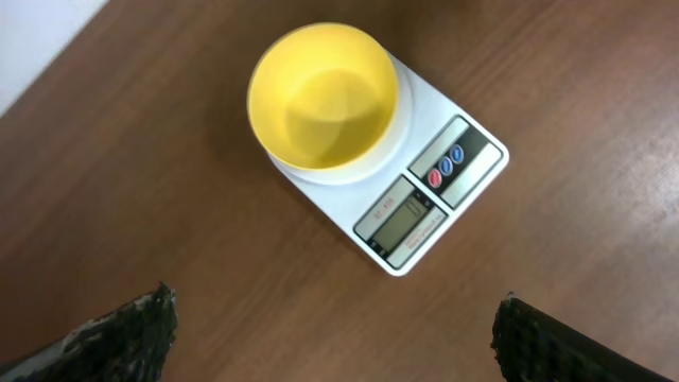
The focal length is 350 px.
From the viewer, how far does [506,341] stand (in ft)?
0.310

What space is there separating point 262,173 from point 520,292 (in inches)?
10.53

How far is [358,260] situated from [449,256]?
0.084 m

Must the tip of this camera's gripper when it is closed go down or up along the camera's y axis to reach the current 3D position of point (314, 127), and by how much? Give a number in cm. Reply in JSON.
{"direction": "up", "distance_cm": 9.1}

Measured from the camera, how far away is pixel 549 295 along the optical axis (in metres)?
0.296

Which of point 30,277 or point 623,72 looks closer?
point 623,72

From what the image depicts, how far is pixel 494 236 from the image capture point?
310 mm

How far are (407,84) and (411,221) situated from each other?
0.402 ft

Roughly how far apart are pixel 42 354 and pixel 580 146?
1.221 feet

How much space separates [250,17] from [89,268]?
0.333m

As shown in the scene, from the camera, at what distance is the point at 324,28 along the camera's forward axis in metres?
0.272

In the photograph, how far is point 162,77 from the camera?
397 mm

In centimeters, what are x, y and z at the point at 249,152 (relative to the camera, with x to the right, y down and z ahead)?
(-9.5, -4.2, 36.3)

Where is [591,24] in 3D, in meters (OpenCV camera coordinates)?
(0.237, -0.157, 0.320)

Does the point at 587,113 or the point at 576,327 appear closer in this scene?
the point at 576,327

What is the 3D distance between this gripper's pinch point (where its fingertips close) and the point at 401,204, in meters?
0.221

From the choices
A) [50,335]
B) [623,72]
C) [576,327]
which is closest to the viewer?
[576,327]

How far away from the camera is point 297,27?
0.375 metres

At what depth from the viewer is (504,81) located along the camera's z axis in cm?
32.7

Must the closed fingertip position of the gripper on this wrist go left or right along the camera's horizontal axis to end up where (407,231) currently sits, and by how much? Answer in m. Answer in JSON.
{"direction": "right", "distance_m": 0.061}

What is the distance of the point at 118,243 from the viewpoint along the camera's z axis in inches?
14.79

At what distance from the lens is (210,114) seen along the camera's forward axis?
37.8 centimetres

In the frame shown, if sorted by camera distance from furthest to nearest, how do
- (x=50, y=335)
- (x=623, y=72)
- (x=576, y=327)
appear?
1. (x=50, y=335)
2. (x=623, y=72)
3. (x=576, y=327)

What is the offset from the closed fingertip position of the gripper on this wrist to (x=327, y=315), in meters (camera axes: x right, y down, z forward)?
(-0.011, 0.083, 0.230)

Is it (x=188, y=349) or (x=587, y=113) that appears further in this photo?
(x=188, y=349)

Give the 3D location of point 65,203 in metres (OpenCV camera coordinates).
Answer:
(-0.319, 0.013, 0.396)

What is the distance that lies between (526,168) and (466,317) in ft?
0.479
